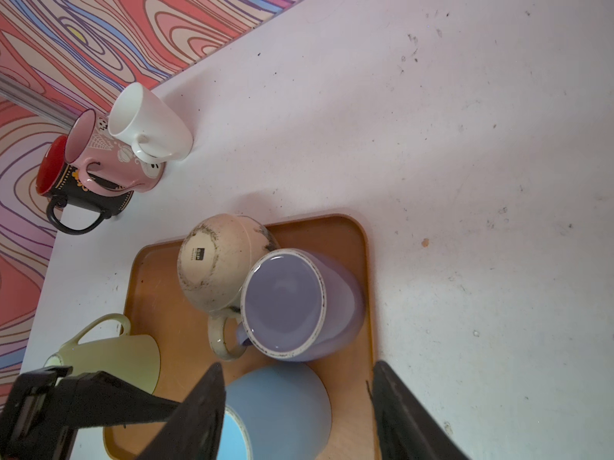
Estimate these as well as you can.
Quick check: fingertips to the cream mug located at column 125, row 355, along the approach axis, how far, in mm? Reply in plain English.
In the gripper's forward direction, the gap from the tips to the cream mug located at column 125, row 355 measures 163 millimeters.
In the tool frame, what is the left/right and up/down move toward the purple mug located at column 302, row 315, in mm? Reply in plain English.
In the gripper frame, pointing the fingers straight at the purple mug located at column 302, row 315 calls for a shift of 3 millimeters right and 48 millimeters down.
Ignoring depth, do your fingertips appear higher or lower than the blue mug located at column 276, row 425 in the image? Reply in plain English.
The fingertips are higher in the image.
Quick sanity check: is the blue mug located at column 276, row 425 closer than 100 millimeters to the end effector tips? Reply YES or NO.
NO.
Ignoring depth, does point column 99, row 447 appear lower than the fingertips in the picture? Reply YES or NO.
YES.
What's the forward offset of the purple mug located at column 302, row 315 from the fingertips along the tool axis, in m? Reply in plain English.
The along-axis distance from the fingertips to the purple mug located at column 302, row 315 works out to 0.079 meters.
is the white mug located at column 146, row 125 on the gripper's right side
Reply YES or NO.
NO.
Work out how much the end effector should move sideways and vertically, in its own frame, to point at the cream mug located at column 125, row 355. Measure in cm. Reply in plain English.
To line the gripper up with the cream mug located at column 125, row 355 in its own frame, it should move 21.9 centimeters left and 19.3 centimeters down.
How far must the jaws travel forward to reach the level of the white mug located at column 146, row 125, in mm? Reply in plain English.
The axial distance from the jaws to the white mug located at column 146, row 125 is 327 millimeters.
